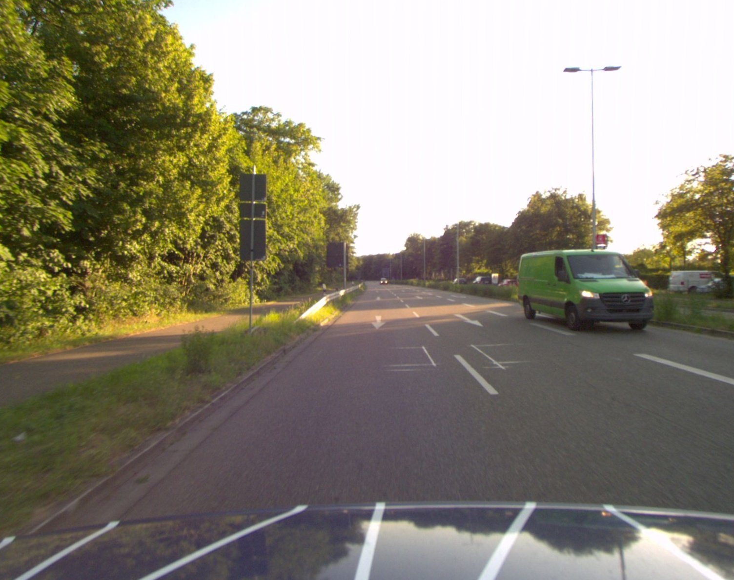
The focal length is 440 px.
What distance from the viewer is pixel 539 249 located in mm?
55770

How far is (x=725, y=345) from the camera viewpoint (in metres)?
9.82

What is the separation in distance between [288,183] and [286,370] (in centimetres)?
2603

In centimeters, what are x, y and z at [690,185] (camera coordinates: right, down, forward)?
(2054, -661, 2731)

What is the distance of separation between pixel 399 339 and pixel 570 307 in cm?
497

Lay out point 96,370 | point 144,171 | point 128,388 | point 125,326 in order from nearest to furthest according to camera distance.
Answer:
point 128,388 → point 96,370 → point 144,171 → point 125,326

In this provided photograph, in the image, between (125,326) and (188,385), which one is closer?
(188,385)

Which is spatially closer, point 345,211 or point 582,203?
point 582,203

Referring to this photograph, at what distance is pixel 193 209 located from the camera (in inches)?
558

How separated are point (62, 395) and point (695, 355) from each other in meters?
11.0

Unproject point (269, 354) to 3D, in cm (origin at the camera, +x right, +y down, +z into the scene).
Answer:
(-194, 130, 909)

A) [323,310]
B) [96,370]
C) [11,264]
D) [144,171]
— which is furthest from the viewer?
[323,310]

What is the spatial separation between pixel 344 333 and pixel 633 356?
7753 millimetres

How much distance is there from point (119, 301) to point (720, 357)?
1580 centimetres

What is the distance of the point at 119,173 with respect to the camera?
546 inches

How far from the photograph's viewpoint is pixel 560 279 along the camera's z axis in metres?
13.3

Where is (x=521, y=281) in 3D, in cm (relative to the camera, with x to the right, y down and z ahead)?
(579, -31, 1630)

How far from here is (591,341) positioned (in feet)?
35.6

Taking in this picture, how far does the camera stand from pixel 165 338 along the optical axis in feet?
40.1

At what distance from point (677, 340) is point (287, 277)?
30.0m

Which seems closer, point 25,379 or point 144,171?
point 25,379

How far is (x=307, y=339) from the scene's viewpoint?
1241 cm

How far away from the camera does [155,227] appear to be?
12.5 meters
